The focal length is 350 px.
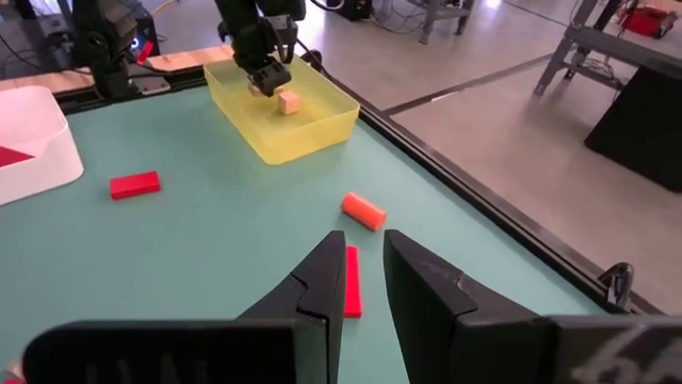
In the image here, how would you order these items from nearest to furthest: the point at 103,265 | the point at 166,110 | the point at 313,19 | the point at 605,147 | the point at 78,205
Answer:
the point at 103,265 < the point at 78,205 < the point at 166,110 < the point at 605,147 < the point at 313,19

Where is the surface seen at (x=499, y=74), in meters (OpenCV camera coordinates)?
(1.455, -1.045, 3.136)

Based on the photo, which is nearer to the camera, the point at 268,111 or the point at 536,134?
the point at 268,111

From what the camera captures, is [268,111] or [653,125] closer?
[268,111]

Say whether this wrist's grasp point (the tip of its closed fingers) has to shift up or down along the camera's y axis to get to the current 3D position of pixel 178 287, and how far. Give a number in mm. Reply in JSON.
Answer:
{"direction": "down", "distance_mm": 93}

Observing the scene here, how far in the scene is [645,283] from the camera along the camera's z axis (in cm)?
162.1

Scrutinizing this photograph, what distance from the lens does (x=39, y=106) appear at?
0.503 meters

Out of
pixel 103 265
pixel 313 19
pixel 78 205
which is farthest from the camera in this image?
pixel 313 19

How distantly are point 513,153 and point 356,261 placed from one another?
218.0 centimetres

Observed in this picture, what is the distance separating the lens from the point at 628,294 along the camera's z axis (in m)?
0.430

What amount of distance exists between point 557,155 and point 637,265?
85.4 centimetres

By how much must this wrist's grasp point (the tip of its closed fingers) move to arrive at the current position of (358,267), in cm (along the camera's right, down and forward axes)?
(1.3, 7.6, 31.5)

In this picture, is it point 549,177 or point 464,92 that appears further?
point 464,92

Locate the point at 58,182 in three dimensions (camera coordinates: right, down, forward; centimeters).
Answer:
(-38.1, -0.9, 46.7)

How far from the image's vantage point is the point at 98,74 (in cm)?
57.5

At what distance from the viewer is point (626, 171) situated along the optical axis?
2255 mm

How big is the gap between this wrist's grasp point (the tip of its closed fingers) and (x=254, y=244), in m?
0.362

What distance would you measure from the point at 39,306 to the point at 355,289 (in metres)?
0.334

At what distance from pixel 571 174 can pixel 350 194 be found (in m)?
2.222

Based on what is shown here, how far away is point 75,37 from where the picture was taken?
542mm

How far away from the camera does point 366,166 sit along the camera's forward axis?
0.586 m

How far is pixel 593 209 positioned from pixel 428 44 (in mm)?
2223

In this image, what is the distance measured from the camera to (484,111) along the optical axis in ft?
8.612

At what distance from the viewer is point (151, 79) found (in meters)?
0.667

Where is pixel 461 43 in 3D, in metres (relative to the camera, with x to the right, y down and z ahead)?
(1.266, -1.503, 3.558)

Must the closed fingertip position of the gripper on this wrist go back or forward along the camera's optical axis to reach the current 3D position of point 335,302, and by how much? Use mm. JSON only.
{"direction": "back", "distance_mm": 41}

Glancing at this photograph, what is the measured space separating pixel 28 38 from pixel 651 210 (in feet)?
12.708
